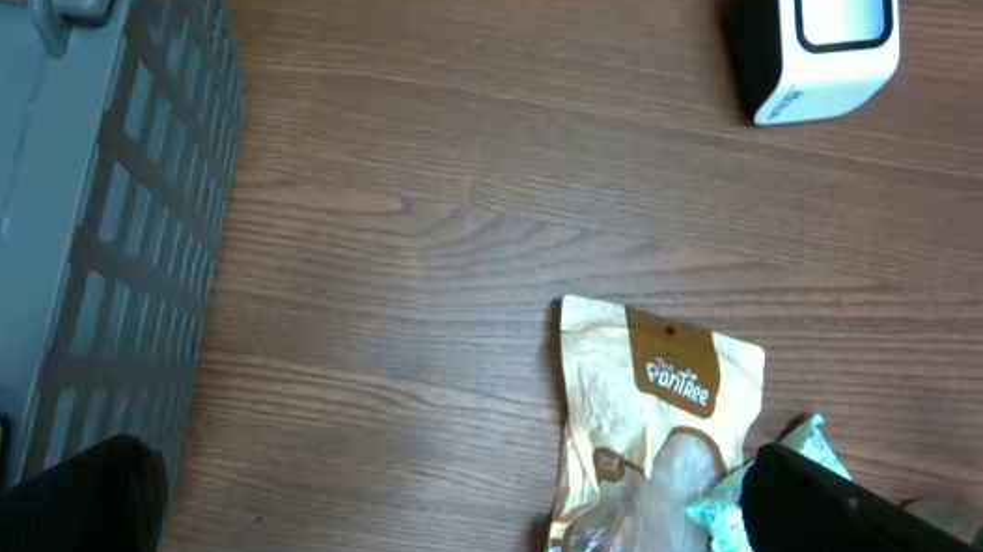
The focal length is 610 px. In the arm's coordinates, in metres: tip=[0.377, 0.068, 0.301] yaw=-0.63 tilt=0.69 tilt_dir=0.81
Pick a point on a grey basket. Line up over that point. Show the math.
Grey basket: at (45, 114)
Where the gripper would land: (392, 414)
Error right in the image: about -0.087 m
Error up in the image: about 0.073 m
Image right, in the arm's axes = (cos(yaw), sin(yaw)) = (cos(-0.63), sin(-0.63)) = (0.808, -0.589)
Image up, in the arm's axes = (-sin(yaw), cos(yaw)) = (0.589, 0.808)
Move = error right * image right + error up * image up = -0.087 * (0.808, -0.589) + 0.073 * (0.589, 0.808) = (-0.027, 0.110) m
Target = tip + move = (0.377, 0.068) + (-0.027, 0.110) = (0.350, 0.178) m
Length of the move = sqrt((-0.027)^2 + 0.110^2) = 0.113 m
Lined up before moving (within 0.02 m)? 0.113 >= 0.02, so no
